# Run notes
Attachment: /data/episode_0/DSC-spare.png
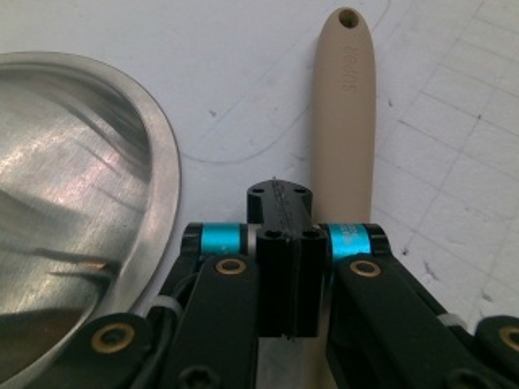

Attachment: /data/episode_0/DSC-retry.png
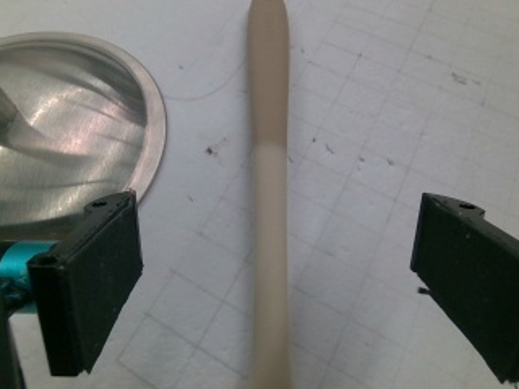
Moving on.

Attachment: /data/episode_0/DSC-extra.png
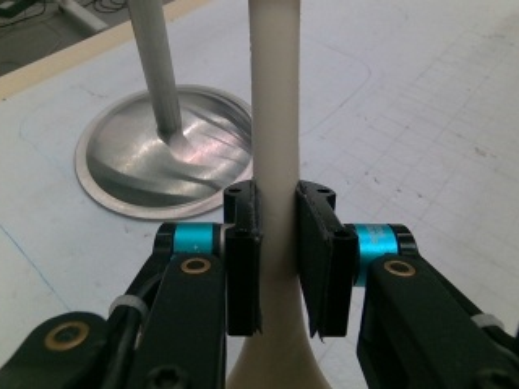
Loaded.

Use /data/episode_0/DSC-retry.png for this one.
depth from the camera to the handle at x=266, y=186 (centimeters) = 17
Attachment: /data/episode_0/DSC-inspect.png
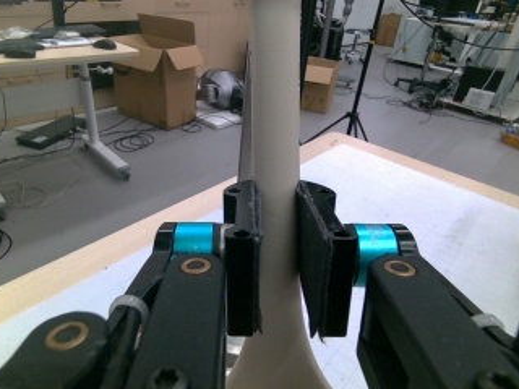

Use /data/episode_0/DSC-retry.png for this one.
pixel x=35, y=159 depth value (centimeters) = 16
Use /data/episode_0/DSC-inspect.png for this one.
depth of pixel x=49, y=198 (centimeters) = 160
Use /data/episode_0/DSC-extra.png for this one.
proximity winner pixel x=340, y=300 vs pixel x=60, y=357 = pixel x=60, y=357
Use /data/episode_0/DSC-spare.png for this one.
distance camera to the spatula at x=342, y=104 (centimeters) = 13
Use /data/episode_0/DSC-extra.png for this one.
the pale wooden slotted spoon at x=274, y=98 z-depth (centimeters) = 9
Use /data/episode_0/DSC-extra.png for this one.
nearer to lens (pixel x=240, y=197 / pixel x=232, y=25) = pixel x=240, y=197
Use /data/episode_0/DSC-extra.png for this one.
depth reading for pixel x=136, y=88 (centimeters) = 32
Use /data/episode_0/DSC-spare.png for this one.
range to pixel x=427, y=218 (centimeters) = 12
